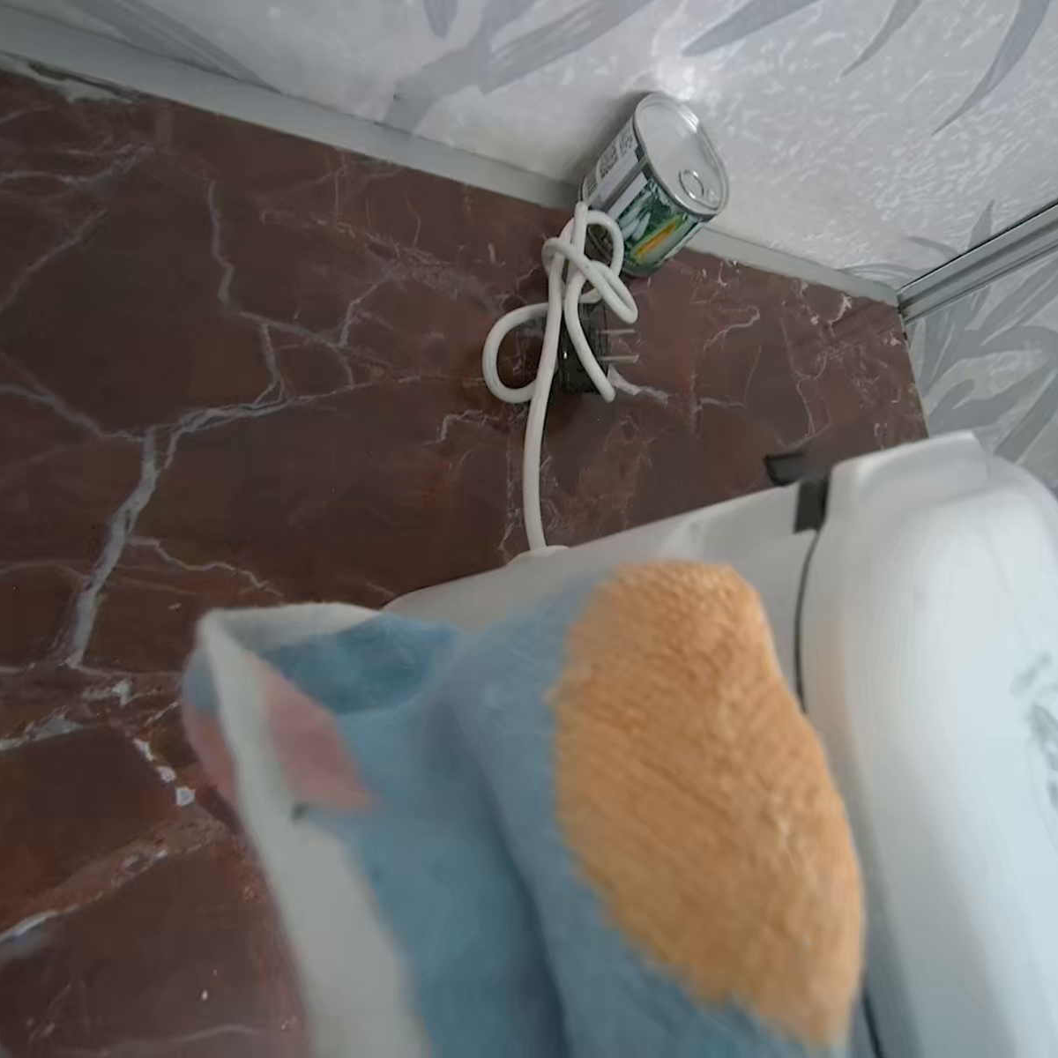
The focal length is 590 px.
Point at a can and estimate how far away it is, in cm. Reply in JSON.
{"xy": [657, 182], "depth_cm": 34.4}
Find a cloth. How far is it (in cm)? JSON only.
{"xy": [651, 883], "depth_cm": 5.1}
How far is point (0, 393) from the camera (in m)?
0.200
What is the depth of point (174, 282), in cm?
23.8
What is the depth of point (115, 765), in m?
0.199
